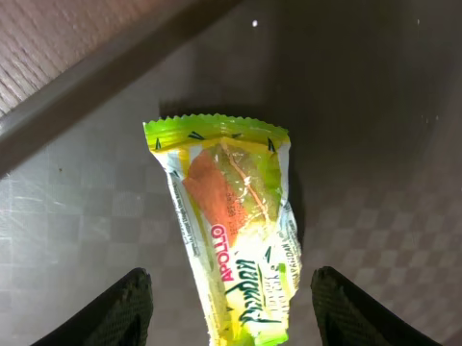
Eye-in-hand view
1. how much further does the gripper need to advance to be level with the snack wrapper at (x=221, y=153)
The forward offset of the snack wrapper at (x=221, y=153) from the gripper's fingertips along the approach axis is 38 mm.
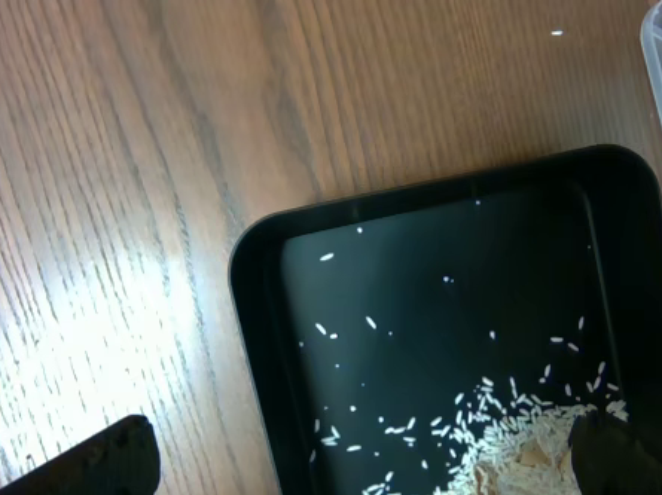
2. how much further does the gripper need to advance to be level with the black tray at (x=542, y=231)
The forward offset of the black tray at (x=542, y=231) from the gripper's fingertips along the approach axis is 158 mm.
